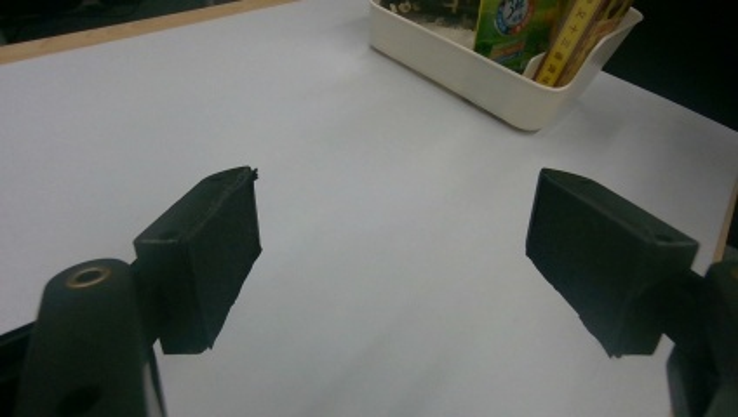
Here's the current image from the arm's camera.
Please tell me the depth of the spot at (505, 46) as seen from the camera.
~34.1 cm.

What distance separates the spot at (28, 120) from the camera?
~27.0 cm.

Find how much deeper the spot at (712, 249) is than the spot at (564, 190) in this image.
~19.6 cm.

